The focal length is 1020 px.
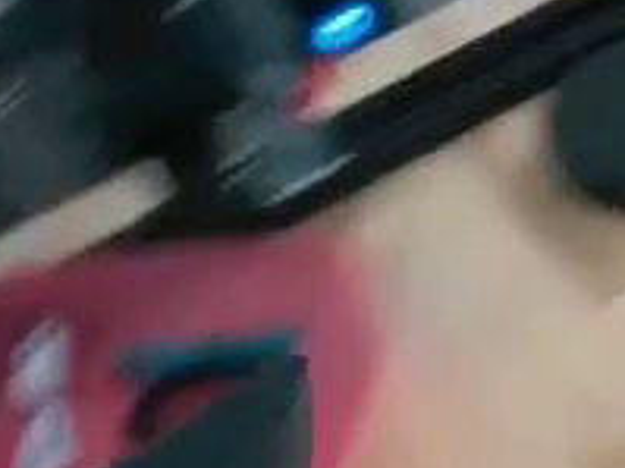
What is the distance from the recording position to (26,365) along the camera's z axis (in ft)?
2.086

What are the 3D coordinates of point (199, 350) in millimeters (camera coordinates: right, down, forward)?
(-59, 63, 573)

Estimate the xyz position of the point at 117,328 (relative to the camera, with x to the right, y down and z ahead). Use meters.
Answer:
(-0.113, 0.056, 0.630)

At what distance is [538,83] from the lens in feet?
2.185

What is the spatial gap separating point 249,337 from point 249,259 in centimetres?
4.9

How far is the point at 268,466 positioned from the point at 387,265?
0.518 metres

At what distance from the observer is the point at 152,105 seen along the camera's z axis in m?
0.615

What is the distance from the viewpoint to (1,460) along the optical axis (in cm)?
60.8

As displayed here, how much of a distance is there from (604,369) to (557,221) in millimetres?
120

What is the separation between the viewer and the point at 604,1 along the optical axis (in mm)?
691

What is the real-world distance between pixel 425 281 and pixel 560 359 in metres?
0.110

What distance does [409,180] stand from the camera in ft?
2.148

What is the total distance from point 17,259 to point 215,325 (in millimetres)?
254

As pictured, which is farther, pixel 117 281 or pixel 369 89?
pixel 369 89

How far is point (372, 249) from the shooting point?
0.616m

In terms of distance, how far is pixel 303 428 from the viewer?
0.093 m

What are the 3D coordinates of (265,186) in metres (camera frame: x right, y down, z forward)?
(-0.027, -0.030, 0.659)

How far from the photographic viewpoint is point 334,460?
1.600ft

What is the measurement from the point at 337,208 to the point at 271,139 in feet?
0.211
